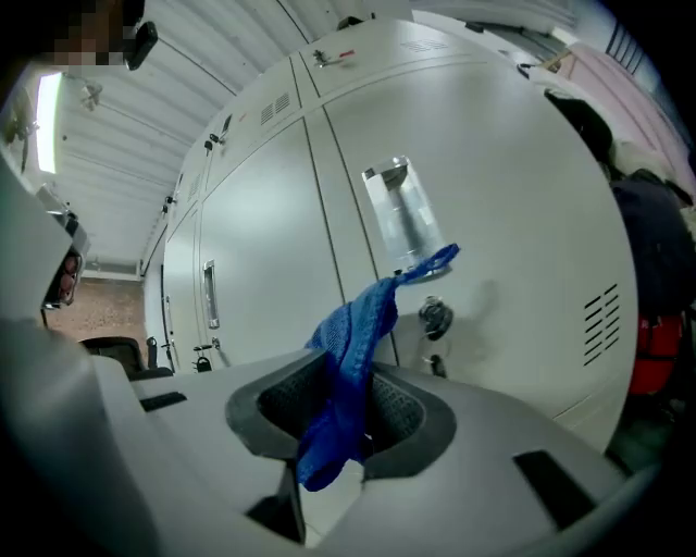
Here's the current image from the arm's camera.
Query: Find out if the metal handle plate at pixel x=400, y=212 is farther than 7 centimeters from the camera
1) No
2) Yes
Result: 2
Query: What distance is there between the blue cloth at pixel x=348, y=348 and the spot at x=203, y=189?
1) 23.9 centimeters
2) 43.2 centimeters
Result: 2
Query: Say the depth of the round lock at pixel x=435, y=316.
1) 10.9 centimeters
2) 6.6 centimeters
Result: 1
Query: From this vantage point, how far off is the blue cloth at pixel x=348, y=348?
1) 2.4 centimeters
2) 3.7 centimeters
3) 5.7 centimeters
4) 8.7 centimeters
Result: 4
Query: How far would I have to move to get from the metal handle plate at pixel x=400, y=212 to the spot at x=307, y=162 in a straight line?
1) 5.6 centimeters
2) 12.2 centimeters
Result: 2
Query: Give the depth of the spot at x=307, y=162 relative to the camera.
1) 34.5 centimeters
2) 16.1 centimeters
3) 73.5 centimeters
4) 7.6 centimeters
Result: 2
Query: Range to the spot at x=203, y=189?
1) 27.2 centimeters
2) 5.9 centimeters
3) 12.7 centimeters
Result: 1
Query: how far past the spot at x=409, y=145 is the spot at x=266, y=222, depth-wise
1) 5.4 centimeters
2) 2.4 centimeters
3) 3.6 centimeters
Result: 1
